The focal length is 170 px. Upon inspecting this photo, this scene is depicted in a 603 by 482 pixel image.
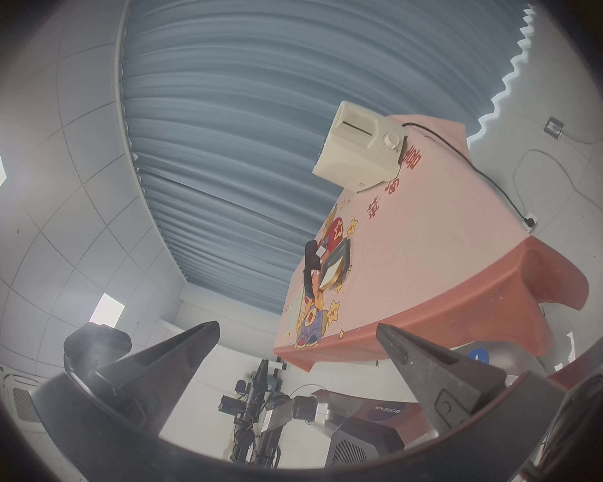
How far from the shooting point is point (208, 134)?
0.970m

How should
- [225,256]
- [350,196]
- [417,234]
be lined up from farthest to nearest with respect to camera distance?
[225,256]
[350,196]
[417,234]

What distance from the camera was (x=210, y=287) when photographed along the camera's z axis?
338.9 cm

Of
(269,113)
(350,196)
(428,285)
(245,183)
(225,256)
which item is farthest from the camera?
(225,256)

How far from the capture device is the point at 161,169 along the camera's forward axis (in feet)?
4.064

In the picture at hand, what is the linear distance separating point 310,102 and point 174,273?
12.193 feet

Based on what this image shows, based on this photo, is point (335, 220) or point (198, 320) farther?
point (198, 320)

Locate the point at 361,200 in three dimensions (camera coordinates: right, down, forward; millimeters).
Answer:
(169, -114, 450)

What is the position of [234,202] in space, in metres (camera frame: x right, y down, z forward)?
(-0.599, -0.347, 1.410)

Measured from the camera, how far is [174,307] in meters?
3.116

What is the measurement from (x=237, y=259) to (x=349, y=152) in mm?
2173

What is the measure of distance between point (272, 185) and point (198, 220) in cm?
109.4

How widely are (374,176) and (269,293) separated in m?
2.794

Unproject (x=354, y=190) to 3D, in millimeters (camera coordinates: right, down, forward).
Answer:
(156, -148, 467)

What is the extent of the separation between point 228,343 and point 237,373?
691 mm

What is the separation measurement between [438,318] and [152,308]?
3.868m

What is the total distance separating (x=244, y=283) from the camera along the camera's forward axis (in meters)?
2.763

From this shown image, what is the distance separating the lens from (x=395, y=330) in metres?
0.080

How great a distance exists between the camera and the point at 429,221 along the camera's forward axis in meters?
0.190

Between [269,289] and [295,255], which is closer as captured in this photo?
[295,255]

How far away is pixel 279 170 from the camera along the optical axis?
112.3 cm

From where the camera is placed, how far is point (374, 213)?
347 millimetres

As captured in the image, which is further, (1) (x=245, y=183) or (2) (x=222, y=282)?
(2) (x=222, y=282)
